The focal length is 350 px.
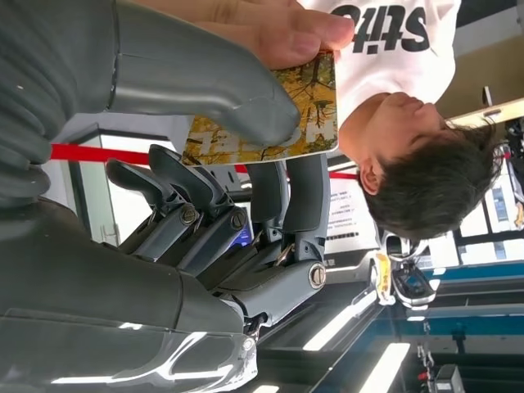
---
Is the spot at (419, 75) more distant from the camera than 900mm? no
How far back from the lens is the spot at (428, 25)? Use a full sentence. The spot at (428, 25) is at a depth of 682mm.
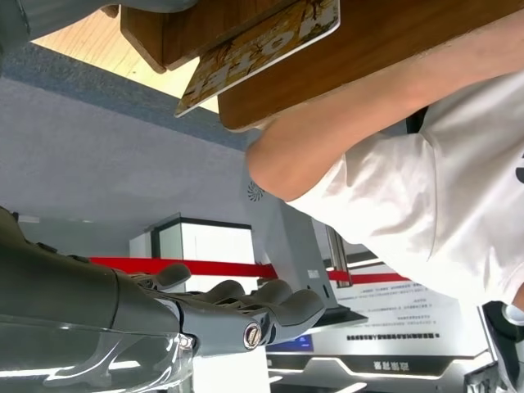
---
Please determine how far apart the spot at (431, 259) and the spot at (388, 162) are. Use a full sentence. The distance from the spot at (431, 259) to the spot at (388, 162) is 162mm.
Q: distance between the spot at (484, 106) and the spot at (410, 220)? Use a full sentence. From the spot at (484, 106) to the spot at (410, 220) it is 196mm.
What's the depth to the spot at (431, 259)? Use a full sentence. The picture puts the spot at (431, 259) at a depth of 549mm.
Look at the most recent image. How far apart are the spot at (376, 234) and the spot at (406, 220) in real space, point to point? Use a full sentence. In the real scene, the spot at (376, 234) and the spot at (406, 220) are separated by 46mm, point to point.
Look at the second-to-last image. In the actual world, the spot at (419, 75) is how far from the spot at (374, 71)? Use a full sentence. The 3D distance between the spot at (419, 75) and the spot at (374, 71) comes to 110mm.
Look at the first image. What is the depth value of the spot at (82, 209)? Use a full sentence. The spot at (82, 209) appears at a camera distance of 3582mm.
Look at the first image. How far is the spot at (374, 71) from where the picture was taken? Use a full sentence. From the lens, the spot at (374, 71) is about 678mm away.
